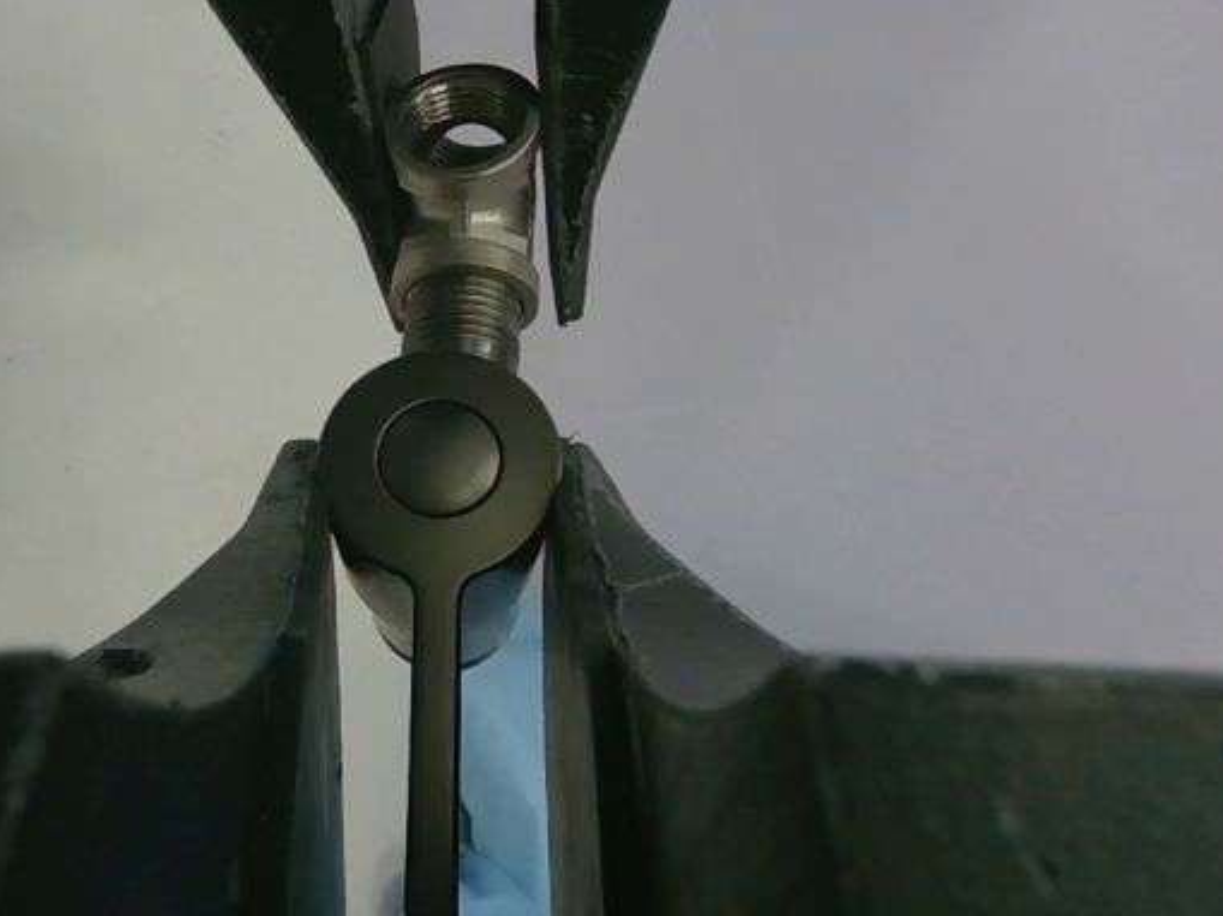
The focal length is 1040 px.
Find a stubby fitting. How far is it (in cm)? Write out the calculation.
Location: (464, 277)
Edge pixels: (414, 217), (532, 217)
Size in the image = 532 - 414 = 118 px
True size ≈ 2.0 cm
Distance = focal length * true size / size in the image = 1040 * 2.0 / 118 = 17.6 cm
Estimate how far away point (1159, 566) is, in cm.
63.6
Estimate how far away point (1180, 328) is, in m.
0.625
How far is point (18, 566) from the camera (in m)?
0.329
